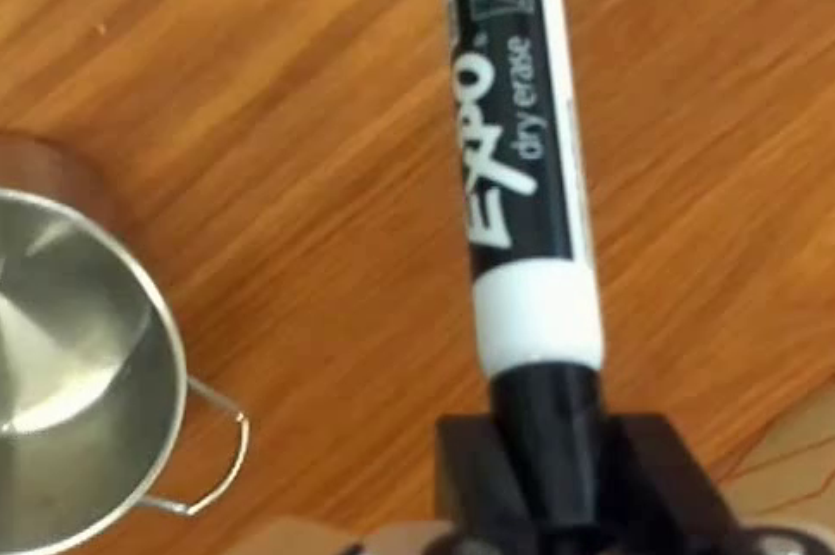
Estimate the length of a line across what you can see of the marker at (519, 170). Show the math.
True span ≈ 1.6 cm
Edges: (462, 177), (580, 164)
Span in pixels = sqrt((580 - 462)^2 + (177 - 164)^2) = 119 px
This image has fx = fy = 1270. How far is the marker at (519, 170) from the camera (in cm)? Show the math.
Depth = focal length * true span / span in pixels = 1270 * 1.6 / 119 = 17.1 cm
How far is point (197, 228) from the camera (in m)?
0.367
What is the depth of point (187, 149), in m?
0.357
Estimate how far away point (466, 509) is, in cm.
14.2
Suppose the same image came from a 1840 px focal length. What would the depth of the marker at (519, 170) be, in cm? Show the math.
Depth = focal length * true span / span in pixels = 1840 * 1.6 / 119 = 24.7 cm
